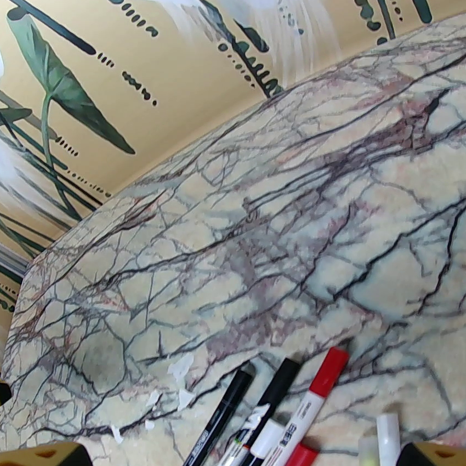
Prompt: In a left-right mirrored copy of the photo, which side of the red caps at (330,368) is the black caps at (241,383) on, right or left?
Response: right

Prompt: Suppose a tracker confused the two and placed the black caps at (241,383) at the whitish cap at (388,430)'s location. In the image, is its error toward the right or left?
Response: right

